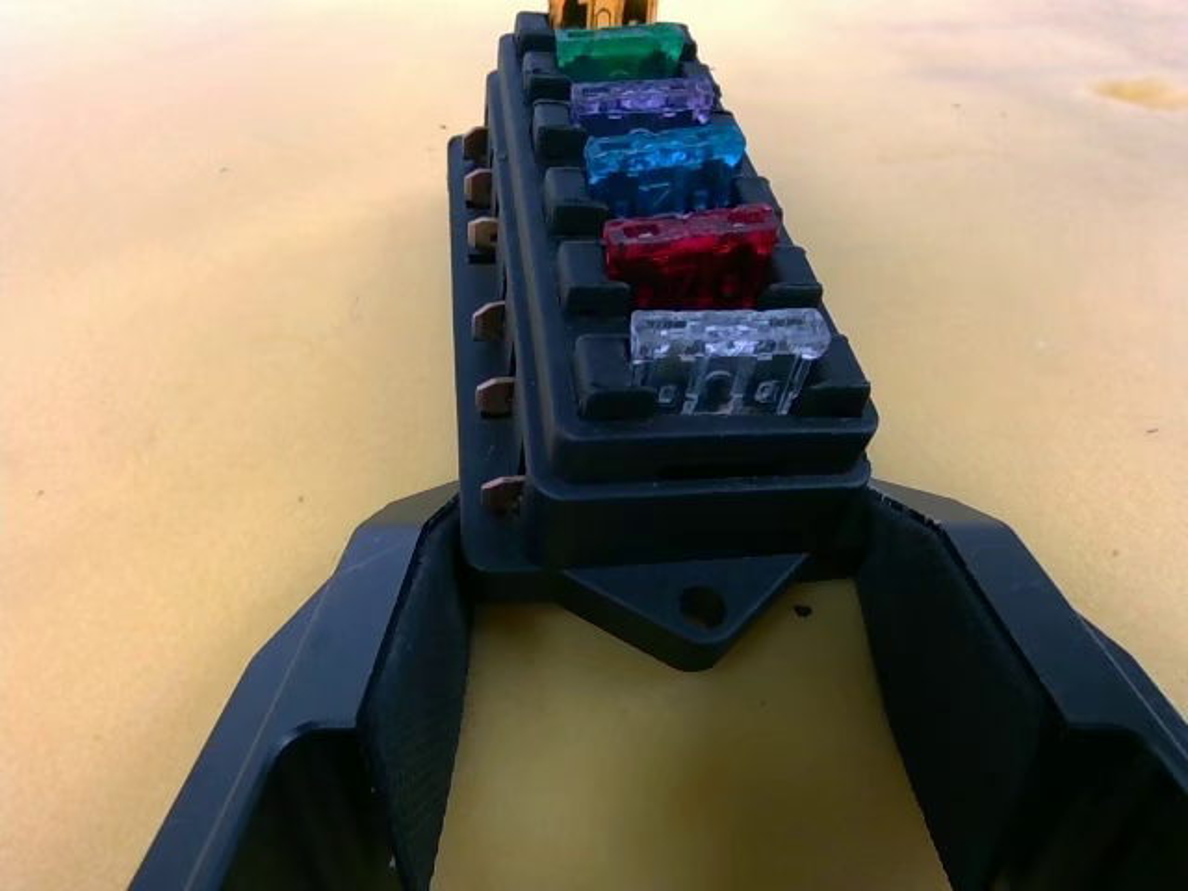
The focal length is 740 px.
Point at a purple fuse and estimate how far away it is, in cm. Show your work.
Pixel: (620, 106)
Edge pixels: (572, 109), (713, 103)
Size in the image = √((713 - 572)² + (109 - 103)²) = 141 px
True size ≈ 2.2 cm
Depth = focal length · true size / size in the image = 740 · 2.2 / 141 = 11.5 cm
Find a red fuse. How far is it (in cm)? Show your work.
Pixel: (695, 260)
Edge pixels: (609, 271), (771, 253)
Size in the image = √((771 - 609)² + (271 - 253)²) = 163 px
True size ≈ 2.0 cm
Depth = focal length · true size / size in the image = 740 · 2.0 / 163 = 9.1 cm
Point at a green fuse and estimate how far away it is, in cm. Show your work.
Pixel: (637, 51)
Edge pixels: (558, 55), (682, 50)
Size in the image = √((682 - 558)² + (55 - 50)²) = 124 px
True size ≈ 2.1 cm
Depth = focal length · true size / size in the image = 740 · 2.1 / 124 = 12.5 cm
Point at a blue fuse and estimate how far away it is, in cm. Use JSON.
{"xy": [674, 171], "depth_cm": 10.0}
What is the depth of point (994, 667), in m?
0.065
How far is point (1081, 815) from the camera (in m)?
0.060
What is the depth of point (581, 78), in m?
0.122
